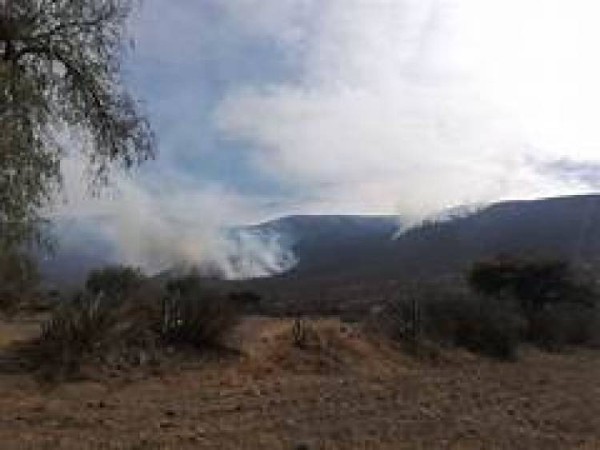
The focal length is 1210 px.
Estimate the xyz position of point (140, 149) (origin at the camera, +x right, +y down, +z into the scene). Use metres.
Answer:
(-1.98, -0.94, 15.10)

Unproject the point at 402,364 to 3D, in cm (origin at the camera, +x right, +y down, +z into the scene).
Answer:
(221, 299, 2611)

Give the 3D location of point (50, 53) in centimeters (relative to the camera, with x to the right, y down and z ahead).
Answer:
(-291, -200, 1420)

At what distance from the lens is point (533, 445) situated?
1595cm

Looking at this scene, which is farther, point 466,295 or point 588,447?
point 466,295

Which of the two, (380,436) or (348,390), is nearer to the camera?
(380,436)

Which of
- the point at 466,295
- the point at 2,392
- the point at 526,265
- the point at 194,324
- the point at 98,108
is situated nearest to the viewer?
the point at 98,108

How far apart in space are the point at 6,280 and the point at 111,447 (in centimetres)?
314

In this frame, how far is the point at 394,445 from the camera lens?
15.2 metres

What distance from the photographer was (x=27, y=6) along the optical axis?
13.7 meters

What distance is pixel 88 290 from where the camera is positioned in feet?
103

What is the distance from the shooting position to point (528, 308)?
39938mm

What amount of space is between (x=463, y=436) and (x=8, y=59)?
7616mm

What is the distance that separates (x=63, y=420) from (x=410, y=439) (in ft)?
14.9

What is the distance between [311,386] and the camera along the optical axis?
2058cm

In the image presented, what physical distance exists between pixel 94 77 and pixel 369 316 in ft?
62.6

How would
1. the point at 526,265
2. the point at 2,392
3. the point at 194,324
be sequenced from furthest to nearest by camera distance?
the point at 526,265
the point at 194,324
the point at 2,392

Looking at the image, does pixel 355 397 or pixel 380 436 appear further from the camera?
pixel 355 397

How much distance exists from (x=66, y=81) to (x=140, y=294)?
45.5 feet

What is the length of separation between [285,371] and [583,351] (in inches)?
626

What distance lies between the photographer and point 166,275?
54.9 m

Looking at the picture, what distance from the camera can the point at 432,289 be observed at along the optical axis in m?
38.9

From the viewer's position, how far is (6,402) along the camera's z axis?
16969 mm
